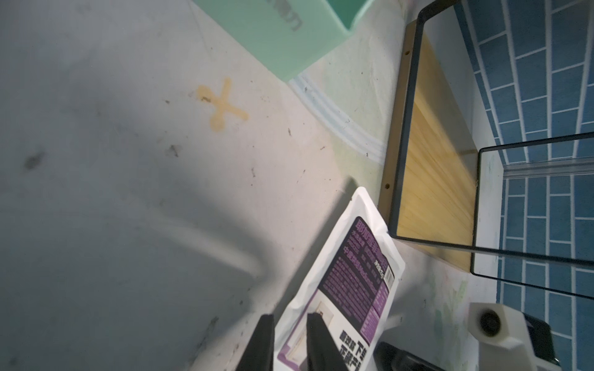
How far is the green organizer seen at x=287, y=32 in front of your fingers, counting only the direction they point? Measure in mm. 40 mm from the fingertips.
With depth held fixed, what translation aligns the gripper with the green organizer seen at x=287, y=32? Measure in mm. Shift 1 mm to the left and 106 mm up.
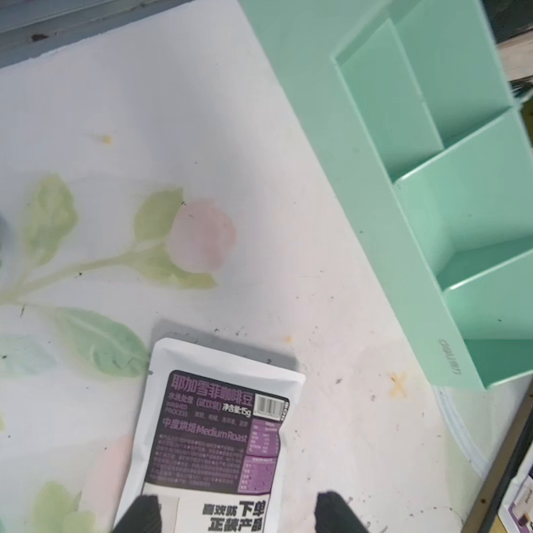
How far is the green organizer seen at x=383, y=56 in front of your fingers, counting only the direction they point? Measure in mm. 181 mm from the fingertips.
With depth held fixed, what translation aligns the gripper with the green organizer seen at x=383, y=56? Measure in mm. Shift 88 mm to the right and 122 mm up.
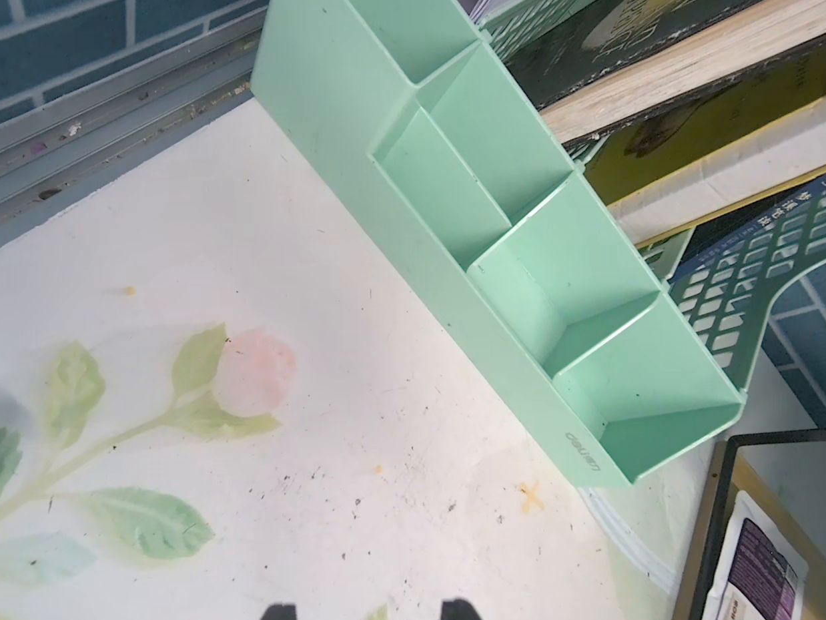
How far is the green organizer seen at x=384, y=84 in front of your fingers, counting only the direction they point? Measure in mm. 178 mm from the fingertips.
With depth held fixed, what translation aligns the gripper with the green organizer seen at x=384, y=84? Measure in mm. Shift 8 mm to the right and 99 mm up.
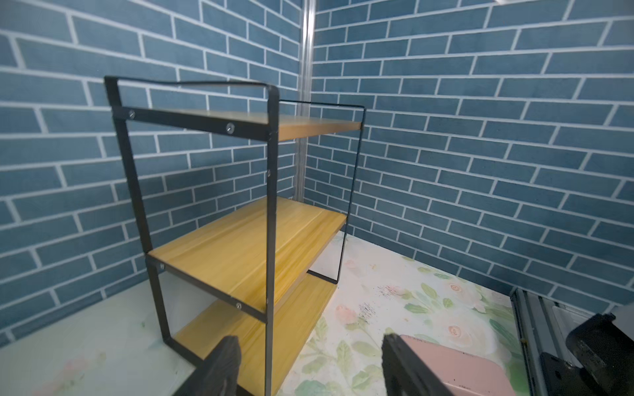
How far is the pink case seen at x=470, y=374 in front of your fingers, counting only the direction they point? Measure in mm. 140 mm from the fingertips.
With depth held fixed, what translation aligns the gripper with the pink case seen at x=470, y=374? Measure in mm. Shift 253 mm to the right and 282 mm down.
